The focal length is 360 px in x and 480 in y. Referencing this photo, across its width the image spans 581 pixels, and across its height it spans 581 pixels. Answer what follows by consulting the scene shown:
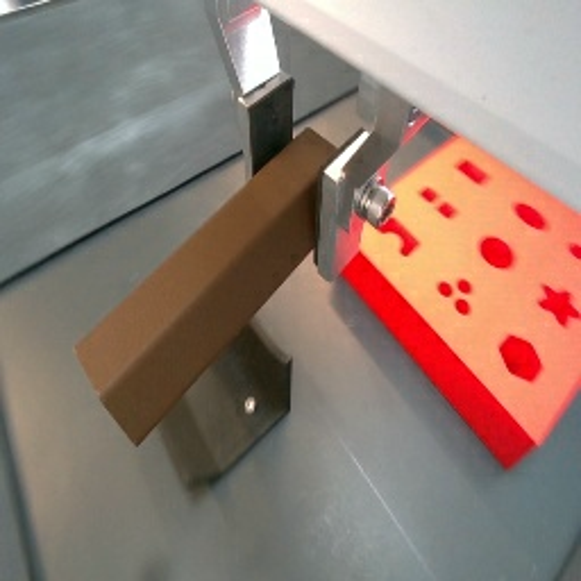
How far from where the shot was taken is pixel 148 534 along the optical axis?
290 millimetres

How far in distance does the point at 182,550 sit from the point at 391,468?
0.606 feet

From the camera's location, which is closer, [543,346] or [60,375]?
[543,346]

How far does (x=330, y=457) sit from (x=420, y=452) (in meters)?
0.08

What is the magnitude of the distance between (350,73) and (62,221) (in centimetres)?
47.6

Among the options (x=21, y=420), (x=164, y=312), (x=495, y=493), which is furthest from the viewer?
(x=21, y=420)

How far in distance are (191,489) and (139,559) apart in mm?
54

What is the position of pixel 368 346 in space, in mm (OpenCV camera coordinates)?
(90, 44, 374)

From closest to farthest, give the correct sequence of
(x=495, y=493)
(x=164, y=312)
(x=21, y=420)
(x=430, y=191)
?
(x=164, y=312)
(x=495, y=493)
(x=21, y=420)
(x=430, y=191)

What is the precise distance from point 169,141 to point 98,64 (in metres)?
0.11

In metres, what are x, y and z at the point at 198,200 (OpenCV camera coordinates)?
(-0.116, -0.091, 0.479)

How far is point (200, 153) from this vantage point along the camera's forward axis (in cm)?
49.6

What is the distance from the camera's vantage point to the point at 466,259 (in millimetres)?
365

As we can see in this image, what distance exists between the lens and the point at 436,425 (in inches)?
13.15

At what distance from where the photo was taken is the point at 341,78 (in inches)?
23.58

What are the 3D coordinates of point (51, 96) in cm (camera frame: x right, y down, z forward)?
(-28.1, -17.5, 42.2)

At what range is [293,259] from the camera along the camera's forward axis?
132 millimetres

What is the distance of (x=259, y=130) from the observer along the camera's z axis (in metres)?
0.13

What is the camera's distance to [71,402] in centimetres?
34.3

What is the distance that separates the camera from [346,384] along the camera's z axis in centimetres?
35.4

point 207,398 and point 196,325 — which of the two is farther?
point 207,398

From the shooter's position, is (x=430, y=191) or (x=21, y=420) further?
(x=430, y=191)

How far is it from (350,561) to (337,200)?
0.832 ft
